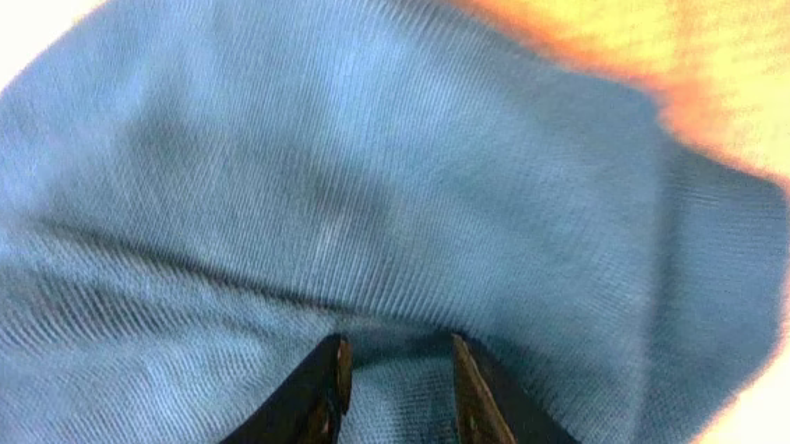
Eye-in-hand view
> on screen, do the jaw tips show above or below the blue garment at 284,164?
Below
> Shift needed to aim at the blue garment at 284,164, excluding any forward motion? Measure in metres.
0.032 meters left, 0.028 meters up
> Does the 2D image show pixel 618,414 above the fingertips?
No
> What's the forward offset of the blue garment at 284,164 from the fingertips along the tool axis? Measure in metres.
Approximately 0.041 meters
